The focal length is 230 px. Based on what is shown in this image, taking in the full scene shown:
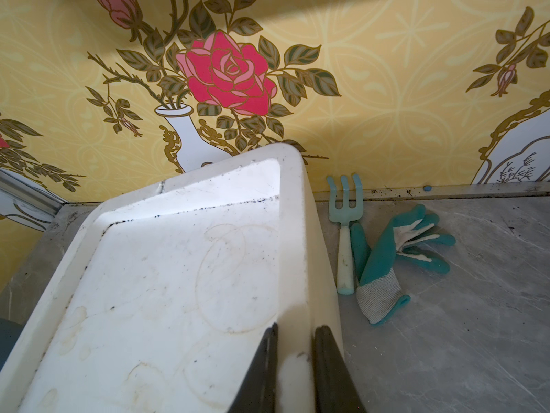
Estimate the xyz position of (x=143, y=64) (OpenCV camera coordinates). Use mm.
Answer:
(-170, -173, 317)

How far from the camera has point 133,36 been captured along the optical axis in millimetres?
290

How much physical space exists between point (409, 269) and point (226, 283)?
0.961ft

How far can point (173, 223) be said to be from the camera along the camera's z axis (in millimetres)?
196

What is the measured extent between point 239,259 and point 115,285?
10.3cm

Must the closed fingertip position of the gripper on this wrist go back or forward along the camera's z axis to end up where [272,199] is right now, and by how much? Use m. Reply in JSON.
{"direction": "forward", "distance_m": 0.070}

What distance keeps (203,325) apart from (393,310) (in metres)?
0.27

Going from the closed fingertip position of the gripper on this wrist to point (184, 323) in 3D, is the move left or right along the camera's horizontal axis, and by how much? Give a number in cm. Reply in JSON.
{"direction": "left", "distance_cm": 6.1}

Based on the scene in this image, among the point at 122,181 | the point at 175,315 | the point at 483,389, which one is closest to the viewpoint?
the point at 175,315

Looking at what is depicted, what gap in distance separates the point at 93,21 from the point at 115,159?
0.843 feet

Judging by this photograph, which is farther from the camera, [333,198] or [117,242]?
[333,198]

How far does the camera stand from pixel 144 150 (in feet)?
1.49

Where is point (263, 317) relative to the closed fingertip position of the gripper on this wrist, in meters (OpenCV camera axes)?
(-0.013, 0.004, 0.029)

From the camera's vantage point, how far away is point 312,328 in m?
0.09

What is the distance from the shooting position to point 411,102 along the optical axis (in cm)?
29.7

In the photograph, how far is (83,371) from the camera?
151 mm

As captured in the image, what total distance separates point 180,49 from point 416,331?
0.44m

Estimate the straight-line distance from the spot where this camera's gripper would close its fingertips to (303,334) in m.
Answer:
0.01

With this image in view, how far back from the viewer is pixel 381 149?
0.36 metres

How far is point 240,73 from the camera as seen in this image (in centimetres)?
30.3

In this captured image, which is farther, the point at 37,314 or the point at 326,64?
the point at 326,64

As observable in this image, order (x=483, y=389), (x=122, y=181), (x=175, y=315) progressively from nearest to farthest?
(x=175, y=315) → (x=483, y=389) → (x=122, y=181)

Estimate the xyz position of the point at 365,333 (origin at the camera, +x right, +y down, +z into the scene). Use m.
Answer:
(0.122, 0.159, 0.303)

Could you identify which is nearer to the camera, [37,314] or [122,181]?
[37,314]

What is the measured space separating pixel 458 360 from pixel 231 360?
0.30 metres

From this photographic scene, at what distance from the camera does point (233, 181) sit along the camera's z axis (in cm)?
16.6

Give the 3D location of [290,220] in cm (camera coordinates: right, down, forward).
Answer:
(0.9, 0.6, 11.6)
